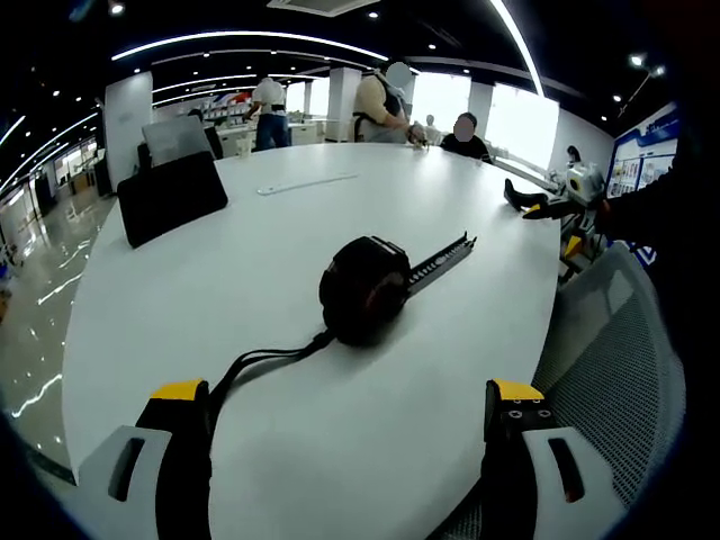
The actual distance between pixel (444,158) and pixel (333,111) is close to 5.35 m.
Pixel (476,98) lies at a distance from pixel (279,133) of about 4.45 m.
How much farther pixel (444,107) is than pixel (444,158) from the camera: 3.08 m.
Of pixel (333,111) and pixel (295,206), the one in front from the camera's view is pixel (295,206).
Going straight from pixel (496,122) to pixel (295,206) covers 5.56 m.
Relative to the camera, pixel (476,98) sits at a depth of 3.71 m.
